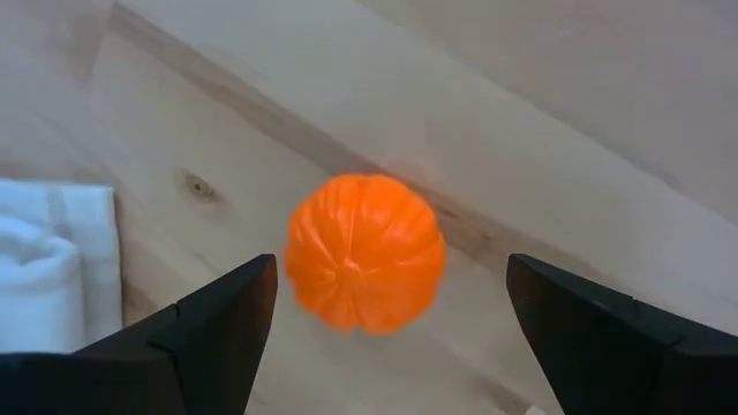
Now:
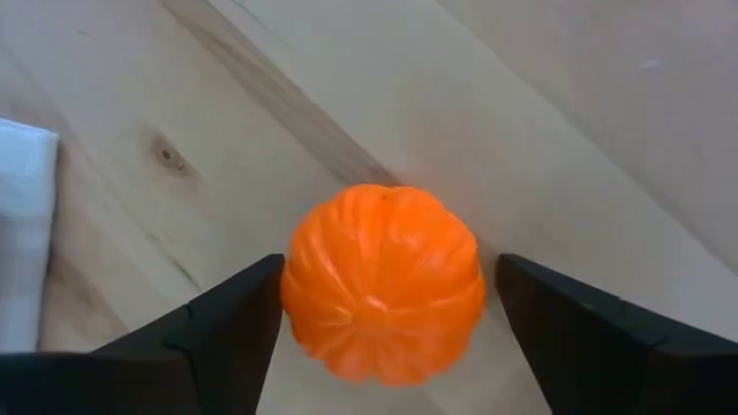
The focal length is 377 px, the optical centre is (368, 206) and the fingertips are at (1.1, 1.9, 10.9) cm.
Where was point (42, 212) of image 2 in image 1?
[111, 249]
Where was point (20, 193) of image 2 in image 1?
[93, 237]
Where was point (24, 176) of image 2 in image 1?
[94, 224]
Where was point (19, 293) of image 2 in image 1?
[105, 316]
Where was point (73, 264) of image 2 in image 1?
[138, 287]
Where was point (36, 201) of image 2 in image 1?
[106, 241]
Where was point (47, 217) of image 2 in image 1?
[116, 252]
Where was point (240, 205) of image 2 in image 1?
[263, 217]
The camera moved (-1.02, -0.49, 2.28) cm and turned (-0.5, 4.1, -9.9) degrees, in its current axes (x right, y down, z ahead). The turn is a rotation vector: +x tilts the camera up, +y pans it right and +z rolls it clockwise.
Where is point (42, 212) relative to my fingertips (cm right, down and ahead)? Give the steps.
Match in image 1: (111, 249)
Lens distortion: small
With the camera's turn undone = (111, 249) rotated by (0.5, -4.1, 9.9) degrees = (66, 198)
Shift in x = 66 - 42 = 24 px
Pixels from centre = 66 - 368 = -302 px
Depth = (focal length * move right - pixels from centre * move ahead) / shift = (377 * (-1.02) - (-302) * 2.28) / 24 = (-384.54 - (-688.56)) / 24 = 304.02 / 24 = 12.7 cm
Right of the camera ≈ -11.2 cm
Down from the camera ≈ 0.2 cm
From the fingertips = (right, down, depth) - fingertips = (-11.2, 0.2, 12.7) - (1.1, 1.9, 10.9) = (-12.3, -1.7, 1.8) cm
Would the fingertips close on that exact spot? no
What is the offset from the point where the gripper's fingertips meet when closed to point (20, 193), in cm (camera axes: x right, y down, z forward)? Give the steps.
Match in image 1: (93, 237)
Lens distortion: small
With the camera's turn undone = (93, 237) rotated by (0.5, -4.1, 9.9) degrees = (48, 183)
Shift in x = 48 - 20 = 28 px
Pixels from centre = 48 - 368 = -320 px
Depth = (focal length * move right - pixels from centre * move ahead) / shift = (377 * (-1.02) - (-320) * 2.28) / 28 = (-384.54 - (-729.6)) / 28 = 345.06 / 28 = 12.3 cm
Right of the camera = (x - centre x) * depth / focal length = (20 - 368) * 12.3 / 377 = -11.4 cm
Down from the camera = (y - centre y) * depth / focal length = (193 - 206) * 12.3 / 377 = -0.4 cm
From the fingertips = (right, down, depth) - fingertips = (-11.4, -0.4, 12.3) - (1.1, 1.9, 10.9) = (-12.5, -2.3, 1.4) cm
Would the fingertips close on that exact spot? no
